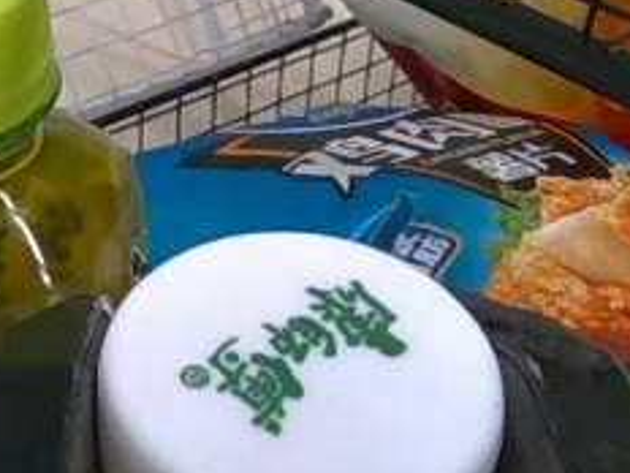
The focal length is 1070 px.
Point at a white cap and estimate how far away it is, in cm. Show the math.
Position in the image: (302, 398)
Edge pixels: (101, 452), (495, 452)
Size in pixels = 495 − 101 = 394 px
Actual size ≈ 2.8 cm
Depth = focal length × actual size / size in pixels = 1070 × 2.8 / 394 = 7.6 cm
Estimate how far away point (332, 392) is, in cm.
7.8
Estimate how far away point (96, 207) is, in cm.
14.6
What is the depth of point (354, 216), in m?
0.207
